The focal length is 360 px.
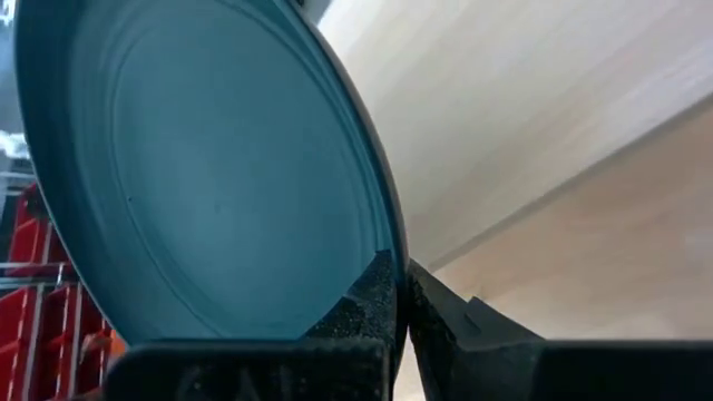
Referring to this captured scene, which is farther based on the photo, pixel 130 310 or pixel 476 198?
pixel 476 198

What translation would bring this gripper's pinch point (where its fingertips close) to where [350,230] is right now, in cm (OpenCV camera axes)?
(-1.3, -1.0, 0.5)

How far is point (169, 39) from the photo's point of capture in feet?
0.431

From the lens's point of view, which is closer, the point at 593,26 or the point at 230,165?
the point at 230,165

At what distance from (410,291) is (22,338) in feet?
14.881

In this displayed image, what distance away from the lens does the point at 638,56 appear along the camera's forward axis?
0.230 meters

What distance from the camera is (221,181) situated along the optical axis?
14.9 cm

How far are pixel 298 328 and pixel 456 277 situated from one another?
210 mm

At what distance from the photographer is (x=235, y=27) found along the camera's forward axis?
112mm

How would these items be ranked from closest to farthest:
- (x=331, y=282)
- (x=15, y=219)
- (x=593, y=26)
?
1. (x=331, y=282)
2. (x=593, y=26)
3. (x=15, y=219)

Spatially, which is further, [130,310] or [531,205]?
[531,205]

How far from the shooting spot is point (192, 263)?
0.570 ft

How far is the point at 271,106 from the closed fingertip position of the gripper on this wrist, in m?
0.065

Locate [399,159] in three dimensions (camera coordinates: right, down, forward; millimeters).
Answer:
(43, -46, 388)

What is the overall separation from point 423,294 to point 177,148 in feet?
0.422

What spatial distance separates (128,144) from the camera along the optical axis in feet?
0.564

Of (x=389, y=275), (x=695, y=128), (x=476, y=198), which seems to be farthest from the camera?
(x=476, y=198)

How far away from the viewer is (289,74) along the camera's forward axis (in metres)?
0.109

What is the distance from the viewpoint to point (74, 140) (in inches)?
7.02

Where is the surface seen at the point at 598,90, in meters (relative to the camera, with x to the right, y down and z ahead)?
(0.165, -0.077, 0.246)

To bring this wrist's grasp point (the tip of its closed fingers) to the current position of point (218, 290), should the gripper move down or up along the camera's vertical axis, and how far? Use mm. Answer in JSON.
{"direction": "down", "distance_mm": 22}

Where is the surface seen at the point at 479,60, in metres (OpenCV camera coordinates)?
(0.108, -0.127, 0.321)

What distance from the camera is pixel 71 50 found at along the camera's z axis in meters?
0.155

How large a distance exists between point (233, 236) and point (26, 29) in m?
0.117

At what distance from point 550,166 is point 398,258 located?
0.221 meters

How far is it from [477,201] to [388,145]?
132 mm

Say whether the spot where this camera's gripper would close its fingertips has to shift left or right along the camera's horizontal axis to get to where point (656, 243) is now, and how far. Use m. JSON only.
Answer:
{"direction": "right", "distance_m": 0.169}
